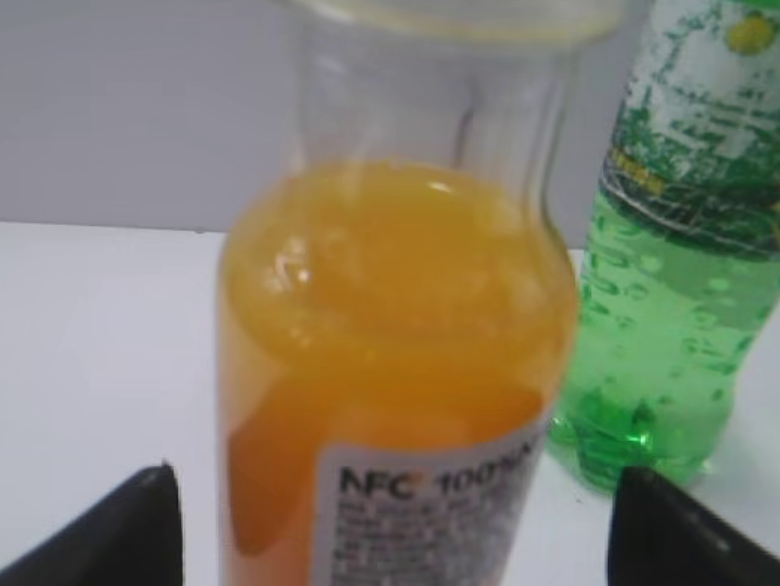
<question>left/right distance from the fingertips to the tall green bottle
A: right: 8.3 cm B: left: 8.3 cm</question>
<answer>A</answer>
<question>Along the direction of approach, how far does the tall green bottle lie ahead of the tips?
A: 9.4 cm B: 6.0 cm</question>
<answer>A</answer>
<question>In the picture from the camera on the wrist, what's the up/down difference between the tall green bottle and the gripper's direction line?
A: down: 2.4 cm B: up: 2.4 cm</question>
<answer>B</answer>
